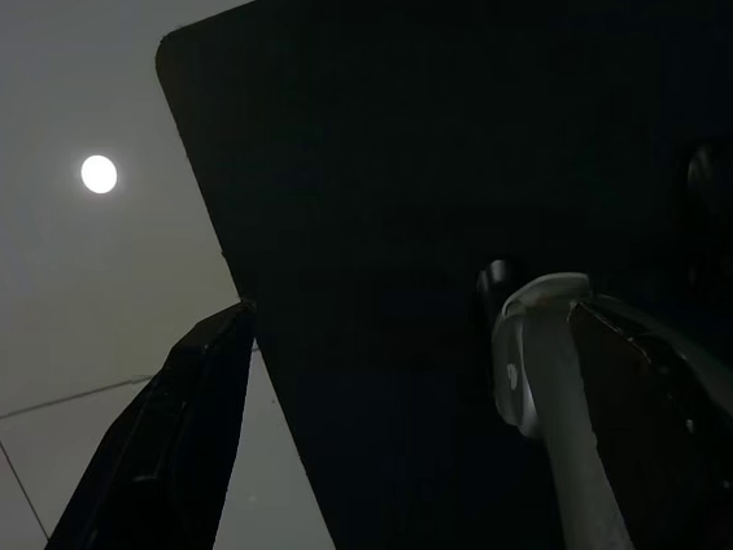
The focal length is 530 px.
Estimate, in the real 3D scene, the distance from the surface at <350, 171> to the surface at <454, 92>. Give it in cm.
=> 14.5 cm or so.
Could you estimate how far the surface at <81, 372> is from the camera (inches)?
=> Close to 27.7 in.
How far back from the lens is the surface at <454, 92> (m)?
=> About 0.579 m.
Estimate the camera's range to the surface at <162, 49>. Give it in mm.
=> About 599 mm.
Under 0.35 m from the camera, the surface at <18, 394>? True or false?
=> false
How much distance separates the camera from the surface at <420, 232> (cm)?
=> The surface at <420, 232> sits about 60.8 cm away.
